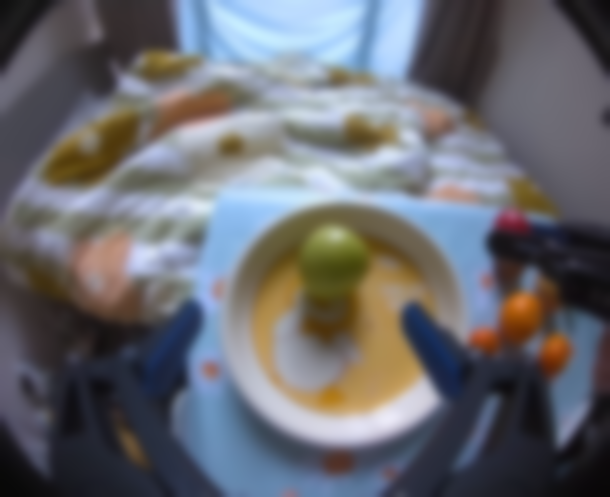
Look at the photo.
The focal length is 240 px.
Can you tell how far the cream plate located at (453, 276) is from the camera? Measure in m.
Approx. 0.175 metres.
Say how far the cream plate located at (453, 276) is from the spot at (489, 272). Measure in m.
Approx. 0.103 metres.
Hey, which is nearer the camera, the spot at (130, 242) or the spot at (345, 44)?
The spot at (130, 242).
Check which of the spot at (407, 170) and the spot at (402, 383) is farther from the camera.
The spot at (407, 170).
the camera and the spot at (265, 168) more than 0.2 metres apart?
Yes.
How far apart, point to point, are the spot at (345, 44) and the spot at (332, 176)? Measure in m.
Approx. 1.072 metres.
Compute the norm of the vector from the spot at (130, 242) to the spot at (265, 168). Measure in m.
Approx. 0.354 metres.
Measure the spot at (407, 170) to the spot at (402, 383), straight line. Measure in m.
Approx. 0.436 metres.
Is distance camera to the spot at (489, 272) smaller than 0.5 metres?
Yes.
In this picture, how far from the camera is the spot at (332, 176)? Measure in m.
Approx. 0.492 metres.
